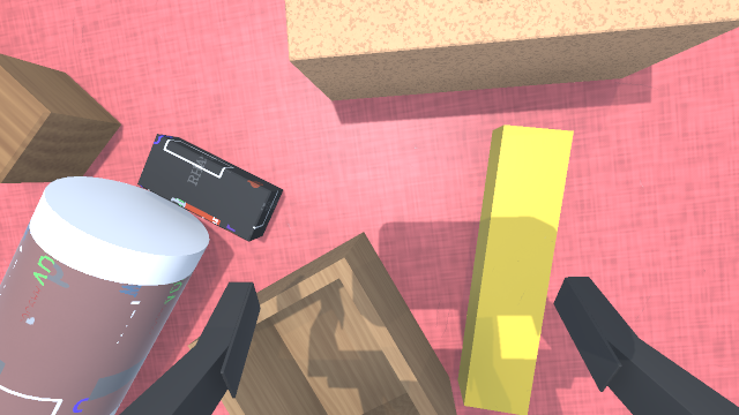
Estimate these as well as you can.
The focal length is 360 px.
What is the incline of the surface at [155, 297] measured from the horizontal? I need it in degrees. 70 degrees
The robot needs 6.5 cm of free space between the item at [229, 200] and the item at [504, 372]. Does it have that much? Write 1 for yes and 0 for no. 1
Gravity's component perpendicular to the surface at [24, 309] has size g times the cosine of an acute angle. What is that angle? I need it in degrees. 3 degrees
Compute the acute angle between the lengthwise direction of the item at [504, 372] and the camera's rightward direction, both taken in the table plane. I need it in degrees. 84 degrees
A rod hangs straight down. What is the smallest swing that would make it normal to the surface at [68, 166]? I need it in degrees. 90 degrees
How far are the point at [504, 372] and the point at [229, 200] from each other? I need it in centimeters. 15.4 cm
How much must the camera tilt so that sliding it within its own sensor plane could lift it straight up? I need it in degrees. 82 degrees
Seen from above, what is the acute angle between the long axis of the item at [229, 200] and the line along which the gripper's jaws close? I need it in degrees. 27 degrees
